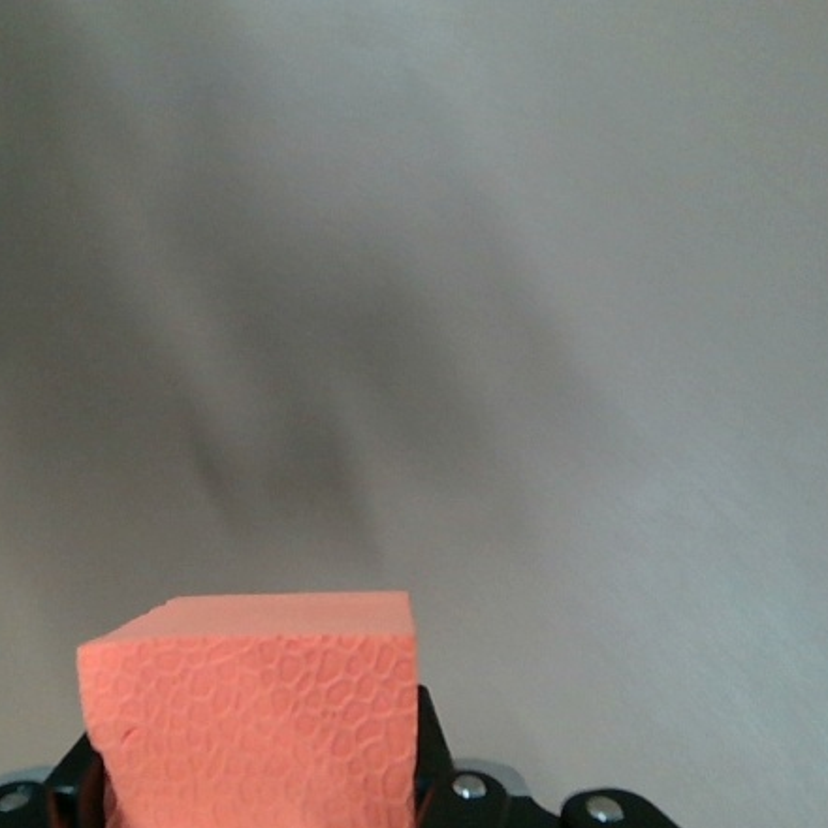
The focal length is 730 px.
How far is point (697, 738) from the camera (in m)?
0.28
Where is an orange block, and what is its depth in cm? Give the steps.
Location: (253, 721)
Edge pixels: (96, 747), (414, 747)
Span in pixels = 414 - 96 = 318 px
Actual span ≈ 5.7 cm
Distance = focal length · actual span / span in pixels = 730 · 5.7 / 318 = 13.1 cm
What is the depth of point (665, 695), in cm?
27.9
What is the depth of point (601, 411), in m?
0.28
